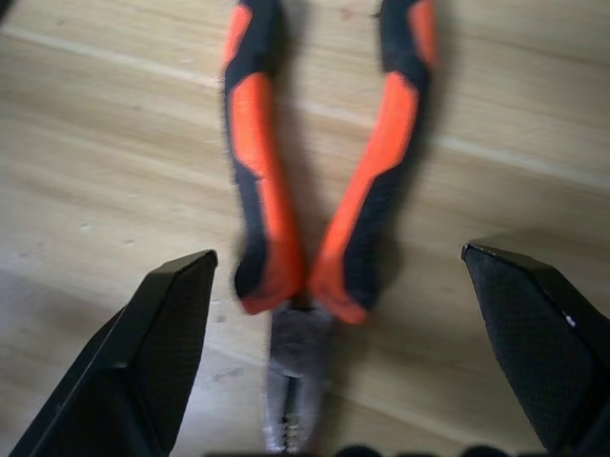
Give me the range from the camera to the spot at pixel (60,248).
The spot at pixel (60,248) sits about 12.6 centimeters away.
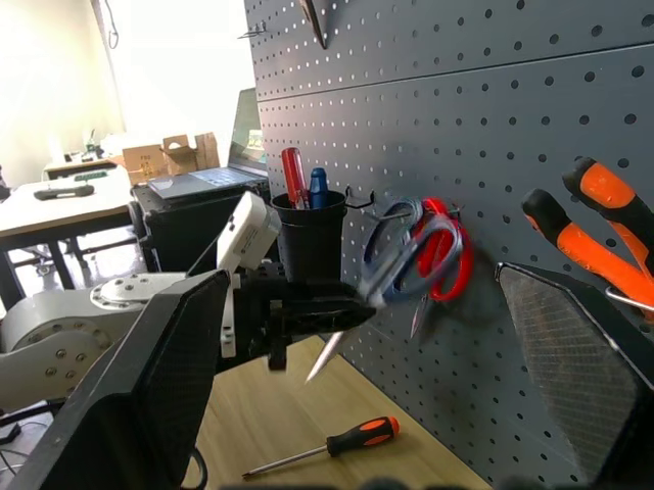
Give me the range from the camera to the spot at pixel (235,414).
The spot at pixel (235,414) sits about 52.6 centimeters away.
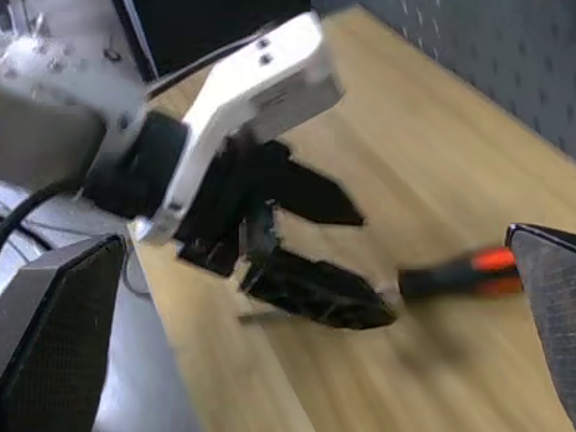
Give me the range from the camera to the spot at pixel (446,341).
The spot at pixel (446,341) sits about 32.4 centimeters away.
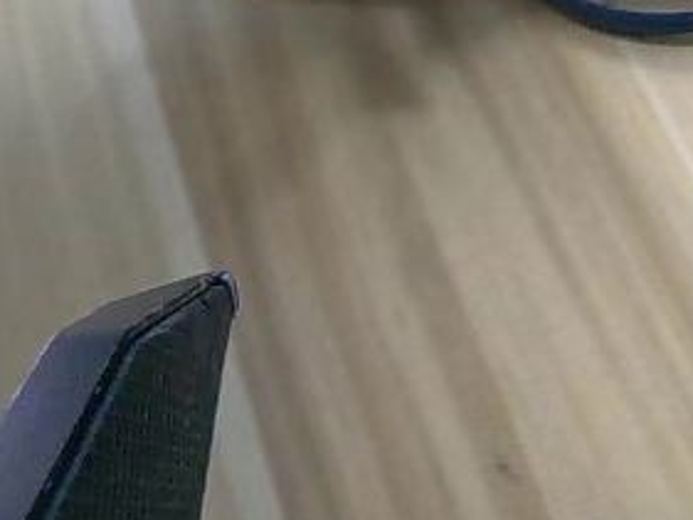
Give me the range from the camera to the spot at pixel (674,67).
The spot at pixel (674,67) sits about 29.4 centimeters away.
